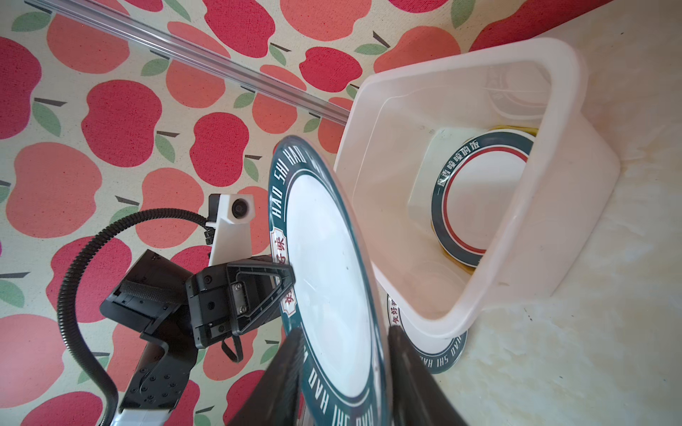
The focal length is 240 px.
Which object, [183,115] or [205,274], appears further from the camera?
[183,115]

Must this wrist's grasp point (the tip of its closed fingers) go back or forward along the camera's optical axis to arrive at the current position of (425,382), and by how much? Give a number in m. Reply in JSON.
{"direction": "back", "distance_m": 0.029}

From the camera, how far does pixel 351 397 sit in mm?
121

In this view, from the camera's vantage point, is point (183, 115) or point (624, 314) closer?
point (624, 314)

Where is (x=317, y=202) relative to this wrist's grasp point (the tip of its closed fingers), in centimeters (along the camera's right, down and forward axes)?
(-1.6, -5.1, 5.0)

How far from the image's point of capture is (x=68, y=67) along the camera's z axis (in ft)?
1.657

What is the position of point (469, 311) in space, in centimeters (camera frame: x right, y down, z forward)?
(9.1, 7.5, 17.5)

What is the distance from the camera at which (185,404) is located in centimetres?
63.8

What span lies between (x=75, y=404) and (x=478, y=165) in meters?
0.960

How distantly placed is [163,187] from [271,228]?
534 mm

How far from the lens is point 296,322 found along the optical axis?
210 millimetres

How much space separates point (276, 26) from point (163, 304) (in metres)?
0.480

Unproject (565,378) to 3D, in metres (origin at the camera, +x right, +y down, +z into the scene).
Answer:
(0.233, 0.174, 0.252)

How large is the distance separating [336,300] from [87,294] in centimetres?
71.9

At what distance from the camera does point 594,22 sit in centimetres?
28.3

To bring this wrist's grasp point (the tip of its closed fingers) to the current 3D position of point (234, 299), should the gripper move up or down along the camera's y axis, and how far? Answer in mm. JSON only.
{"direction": "down", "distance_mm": 37}

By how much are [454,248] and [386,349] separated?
332mm

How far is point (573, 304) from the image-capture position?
0.256 metres

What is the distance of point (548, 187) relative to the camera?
0.174 metres

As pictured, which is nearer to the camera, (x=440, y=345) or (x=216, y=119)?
(x=440, y=345)

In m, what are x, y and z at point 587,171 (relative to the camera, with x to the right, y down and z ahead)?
(0.204, -0.025, 0.201)

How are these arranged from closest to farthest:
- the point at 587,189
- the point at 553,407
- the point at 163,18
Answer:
the point at 587,189 < the point at 553,407 < the point at 163,18

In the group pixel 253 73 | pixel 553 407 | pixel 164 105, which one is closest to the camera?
pixel 553 407

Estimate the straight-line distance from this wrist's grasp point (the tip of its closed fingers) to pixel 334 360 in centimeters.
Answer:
6.3

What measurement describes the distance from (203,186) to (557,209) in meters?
0.699

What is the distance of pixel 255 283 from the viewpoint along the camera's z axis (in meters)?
0.246

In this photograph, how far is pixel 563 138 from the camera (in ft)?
0.476
